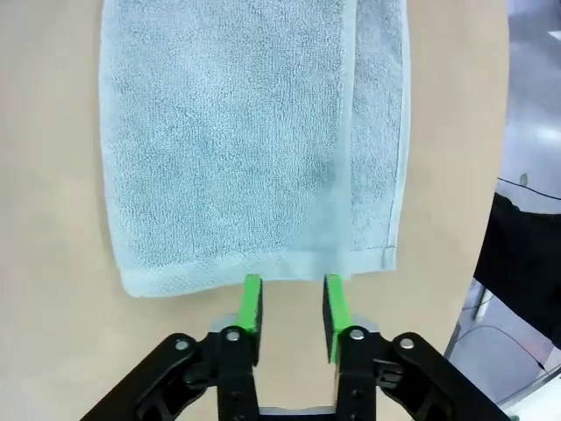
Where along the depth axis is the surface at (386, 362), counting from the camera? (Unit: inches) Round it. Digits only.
4
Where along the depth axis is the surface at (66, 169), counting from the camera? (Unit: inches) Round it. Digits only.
6
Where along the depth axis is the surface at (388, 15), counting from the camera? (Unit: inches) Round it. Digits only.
7
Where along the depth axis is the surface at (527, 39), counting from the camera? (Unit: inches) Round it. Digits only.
43
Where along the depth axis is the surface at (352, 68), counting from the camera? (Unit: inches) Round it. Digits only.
7
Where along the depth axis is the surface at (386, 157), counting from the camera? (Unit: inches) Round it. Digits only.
8
